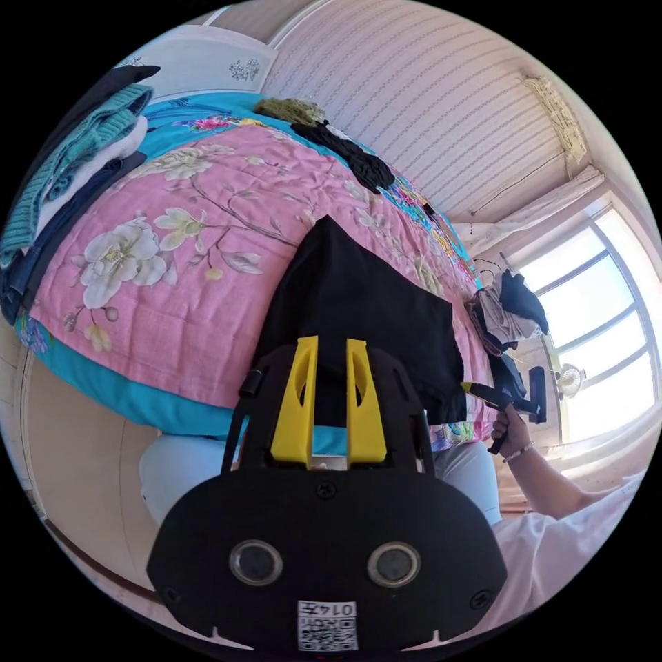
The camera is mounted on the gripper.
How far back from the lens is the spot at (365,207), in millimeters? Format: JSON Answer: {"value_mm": 540}
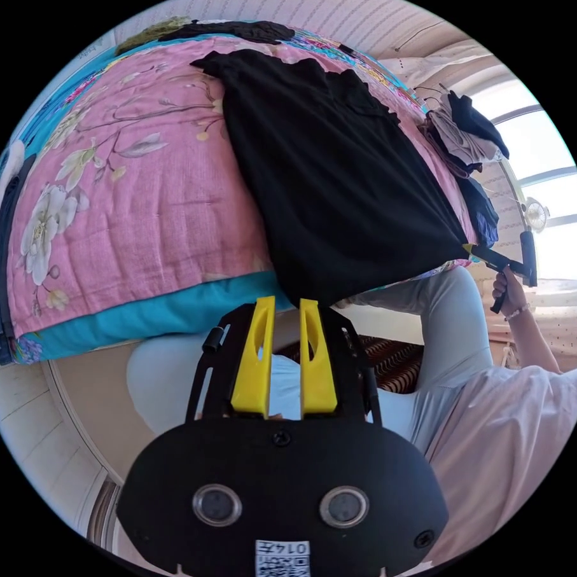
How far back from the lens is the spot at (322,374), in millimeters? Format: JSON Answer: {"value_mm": 69}
